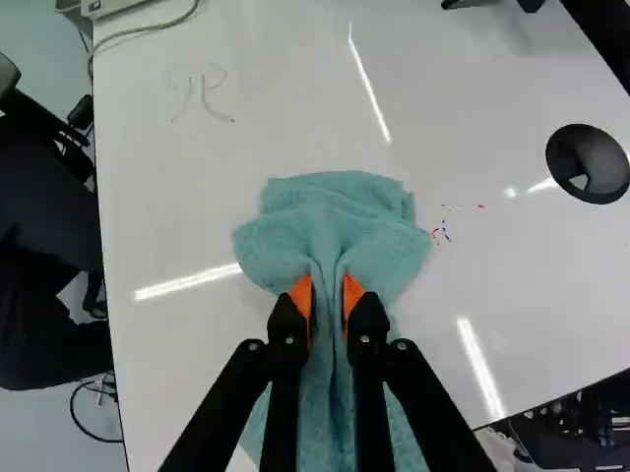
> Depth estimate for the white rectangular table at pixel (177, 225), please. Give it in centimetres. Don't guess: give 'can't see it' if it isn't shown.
24.0
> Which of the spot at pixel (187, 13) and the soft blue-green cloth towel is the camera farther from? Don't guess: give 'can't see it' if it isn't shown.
spot at pixel (187, 13)
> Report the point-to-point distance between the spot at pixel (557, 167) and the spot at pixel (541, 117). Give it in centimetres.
6.0
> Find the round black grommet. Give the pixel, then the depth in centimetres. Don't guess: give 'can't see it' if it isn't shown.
(588, 164), 23.0cm
